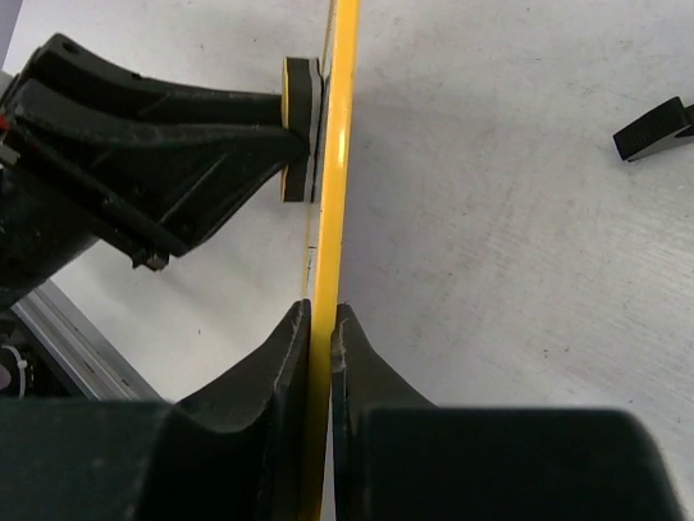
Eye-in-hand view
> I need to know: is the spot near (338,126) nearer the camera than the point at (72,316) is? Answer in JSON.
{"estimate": true}
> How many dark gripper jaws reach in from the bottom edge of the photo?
There are two dark gripper jaws.
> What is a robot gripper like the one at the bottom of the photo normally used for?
It is used for grasping and moving objects.
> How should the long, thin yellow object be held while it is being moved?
Firmly, without bending it
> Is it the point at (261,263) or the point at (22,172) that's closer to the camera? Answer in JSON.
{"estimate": "point at (22,172)"}
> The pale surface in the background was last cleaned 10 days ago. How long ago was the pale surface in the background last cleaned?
It was last cleaned 10 days ago.
